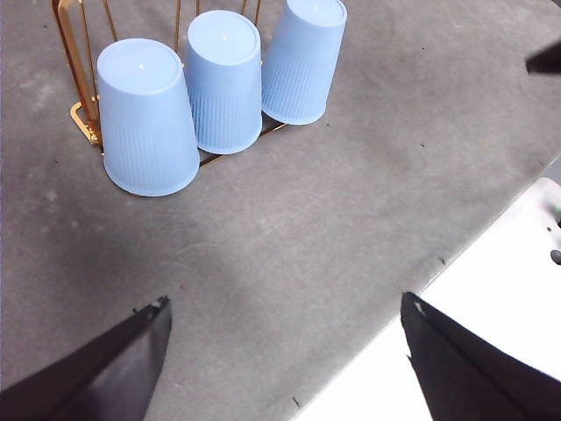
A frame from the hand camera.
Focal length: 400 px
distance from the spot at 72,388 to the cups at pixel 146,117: 23.5cm
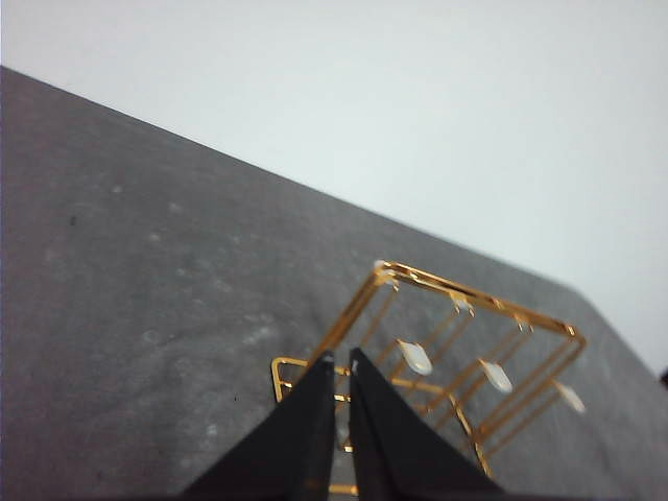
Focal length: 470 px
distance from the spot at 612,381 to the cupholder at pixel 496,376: 60.2cm
